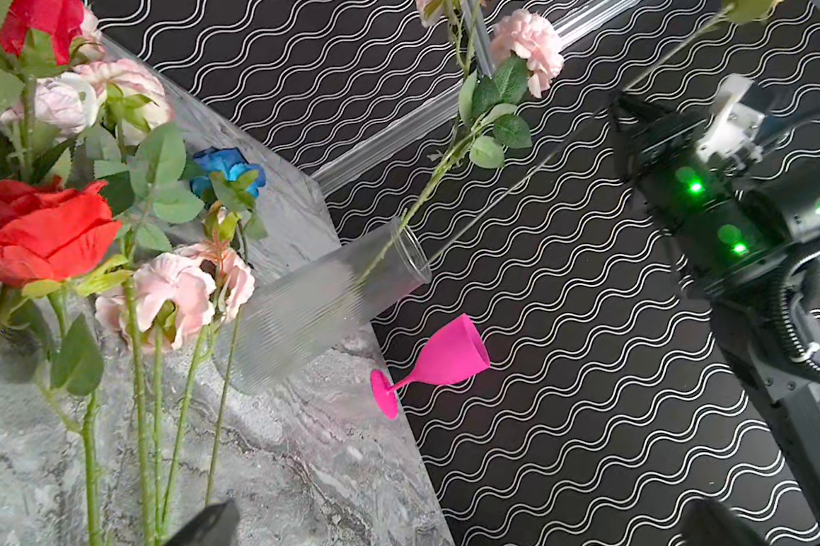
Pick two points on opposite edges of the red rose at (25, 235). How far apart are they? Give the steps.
Real size ≈ 4.9 cm
Edge pixels: (17, 181), (32, 281)
Apparent size = √((32 − 17)² + (281 − 181)²) = 101 px
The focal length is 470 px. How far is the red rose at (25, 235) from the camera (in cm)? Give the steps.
Distance from the camera = focal length × real size ÷ apparent size = 470 × 4.9 ÷ 101 = 22.8 cm
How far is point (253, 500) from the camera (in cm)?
38.5
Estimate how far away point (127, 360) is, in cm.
33.8
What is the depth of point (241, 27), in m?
0.649
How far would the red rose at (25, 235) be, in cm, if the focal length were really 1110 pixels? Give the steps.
Distance from the camera = focal length × real size ÷ apparent size = 1110 × 4.9 ÷ 101 = 53.9 cm
